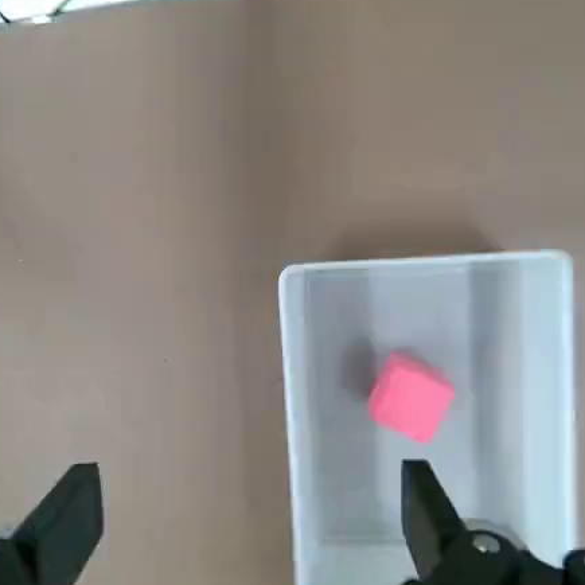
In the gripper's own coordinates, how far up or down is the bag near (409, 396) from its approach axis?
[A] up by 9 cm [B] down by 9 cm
[B]
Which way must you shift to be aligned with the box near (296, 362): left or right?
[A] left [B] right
[B]
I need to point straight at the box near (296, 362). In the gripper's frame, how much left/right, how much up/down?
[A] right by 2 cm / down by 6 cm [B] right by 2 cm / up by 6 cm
[A]
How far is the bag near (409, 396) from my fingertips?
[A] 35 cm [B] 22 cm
[A]
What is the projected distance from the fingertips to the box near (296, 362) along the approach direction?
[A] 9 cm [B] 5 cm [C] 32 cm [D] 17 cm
[C]
